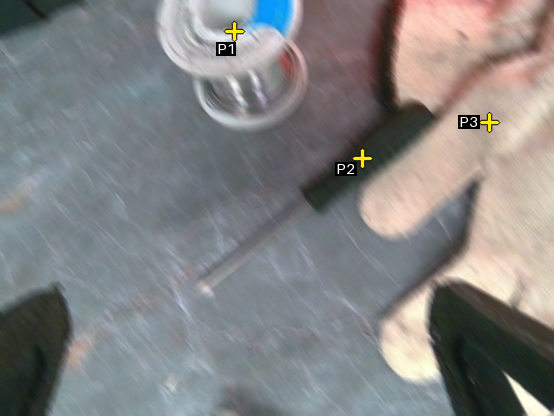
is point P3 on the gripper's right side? yep
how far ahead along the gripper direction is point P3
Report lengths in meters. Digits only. 0.100
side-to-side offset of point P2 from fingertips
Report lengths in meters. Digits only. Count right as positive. 0.059
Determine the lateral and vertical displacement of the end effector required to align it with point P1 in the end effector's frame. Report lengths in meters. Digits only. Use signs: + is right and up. (-0.003, 0.050)
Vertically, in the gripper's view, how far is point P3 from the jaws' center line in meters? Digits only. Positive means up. 0.012
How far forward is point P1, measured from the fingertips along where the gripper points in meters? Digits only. 0.107
